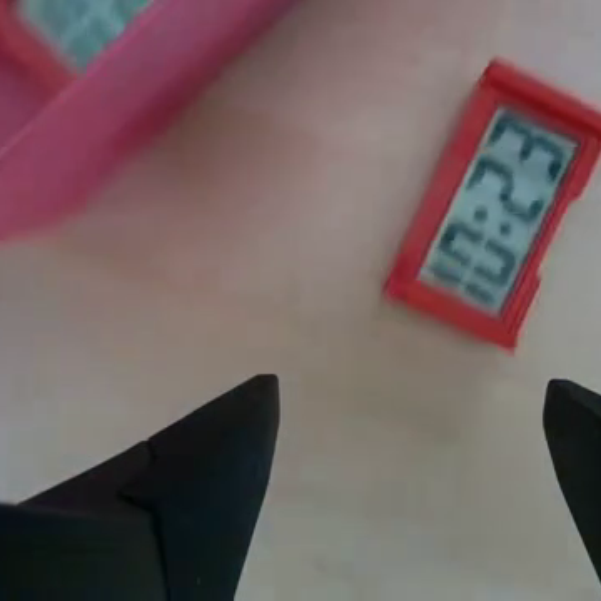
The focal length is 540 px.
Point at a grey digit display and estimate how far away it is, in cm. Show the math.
Pixel: (518, 166)
Endpoints: (459, 295), (538, 126)
Size in pixels = √((538 − 459)² + (295 − 126)²) = 187 px
Actual size ≈ 4.8 cm
Depth = focal length × actual size / size in pixels = 540 × 4.8 / 187 = 13.9 cm
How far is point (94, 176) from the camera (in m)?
0.13
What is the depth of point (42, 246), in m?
0.14
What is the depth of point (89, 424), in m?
0.14
